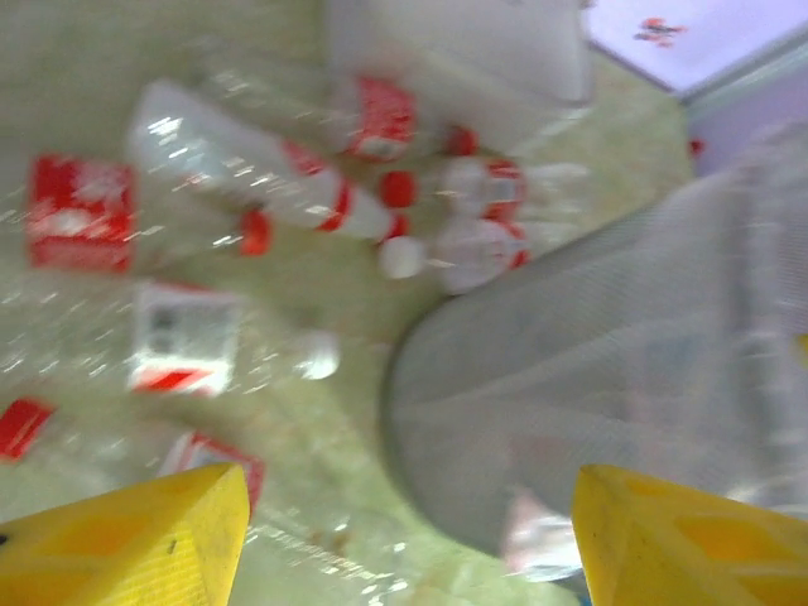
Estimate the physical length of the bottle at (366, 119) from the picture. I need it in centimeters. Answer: My estimate is 23.7 centimeters.
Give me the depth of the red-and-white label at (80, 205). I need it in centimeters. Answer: Around 25.5 centimeters.
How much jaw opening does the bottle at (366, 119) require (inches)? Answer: 2.2 inches, roughly.
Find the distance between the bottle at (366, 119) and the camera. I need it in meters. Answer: Approximately 0.375 meters.
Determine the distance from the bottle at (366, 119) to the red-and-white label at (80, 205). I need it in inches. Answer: Approximately 8.1 inches.
